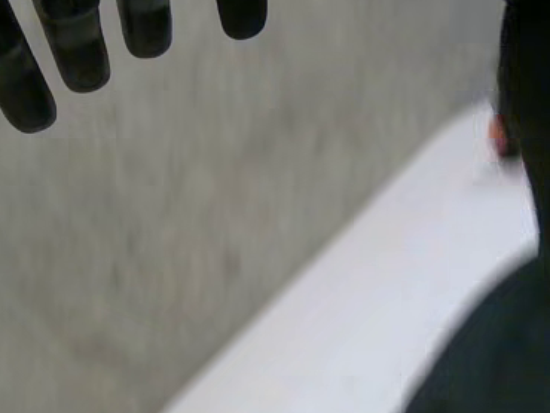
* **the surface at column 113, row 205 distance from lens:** 636 millimetres
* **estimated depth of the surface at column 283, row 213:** 742 millimetres
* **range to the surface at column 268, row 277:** 719 millimetres
